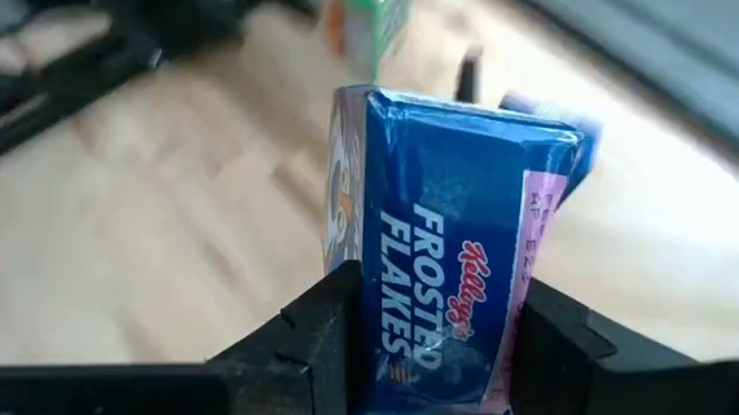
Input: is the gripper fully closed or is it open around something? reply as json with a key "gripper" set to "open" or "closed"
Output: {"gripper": "open"}
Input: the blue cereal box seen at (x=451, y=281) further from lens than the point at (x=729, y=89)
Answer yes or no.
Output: no
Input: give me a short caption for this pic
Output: small cereal box between gripper fingers
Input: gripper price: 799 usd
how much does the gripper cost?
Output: the gripper costs 799 usd.
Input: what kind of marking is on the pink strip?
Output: printed letters and numbers
